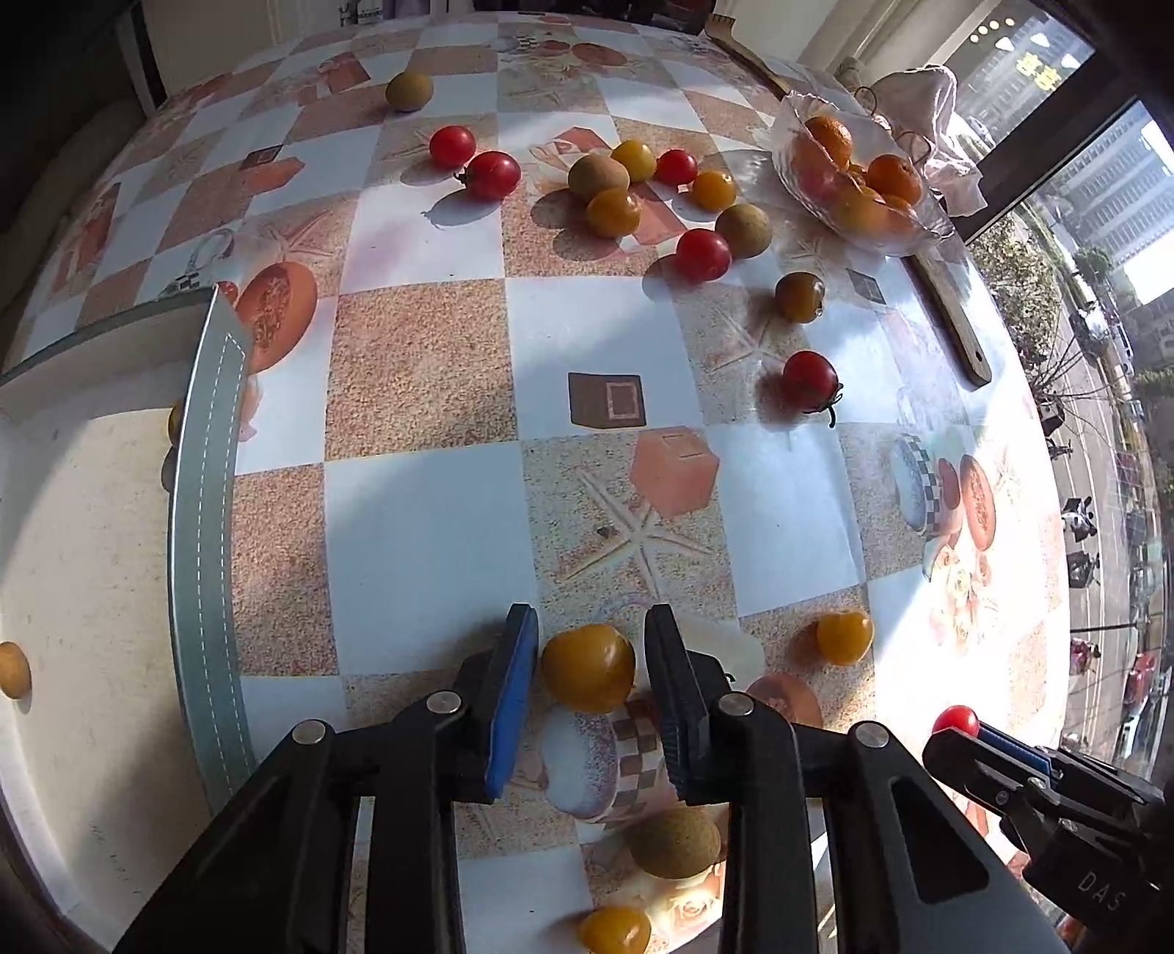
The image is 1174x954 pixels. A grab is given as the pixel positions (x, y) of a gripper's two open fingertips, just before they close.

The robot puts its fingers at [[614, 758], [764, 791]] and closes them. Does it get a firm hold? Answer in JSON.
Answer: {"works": false, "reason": "slips"}

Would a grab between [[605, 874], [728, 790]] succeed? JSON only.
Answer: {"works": true}

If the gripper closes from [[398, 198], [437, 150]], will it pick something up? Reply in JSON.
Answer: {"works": false, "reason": "misses"}

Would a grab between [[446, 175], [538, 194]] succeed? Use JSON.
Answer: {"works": true}

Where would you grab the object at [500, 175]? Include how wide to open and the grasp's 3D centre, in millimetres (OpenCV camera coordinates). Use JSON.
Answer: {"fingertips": [[415, 219], [550, 163]], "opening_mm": 69, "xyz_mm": [-44, -133, 155]}

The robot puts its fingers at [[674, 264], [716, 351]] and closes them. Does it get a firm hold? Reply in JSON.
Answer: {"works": false, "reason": "finger_hits_object"}

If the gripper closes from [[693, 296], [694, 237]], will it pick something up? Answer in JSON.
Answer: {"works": true}

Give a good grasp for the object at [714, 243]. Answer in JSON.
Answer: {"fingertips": [[659, 235], [734, 299]]}

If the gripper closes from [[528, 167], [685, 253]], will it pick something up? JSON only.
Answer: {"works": false, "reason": "blocked"}

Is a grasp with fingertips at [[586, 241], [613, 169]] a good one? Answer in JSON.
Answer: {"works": false, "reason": "blocked"}

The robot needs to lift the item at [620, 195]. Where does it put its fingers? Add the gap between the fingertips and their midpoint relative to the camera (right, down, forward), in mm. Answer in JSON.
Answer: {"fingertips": [[536, 188], [665, 219]], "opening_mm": 57, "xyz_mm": [5, -127, 163]}

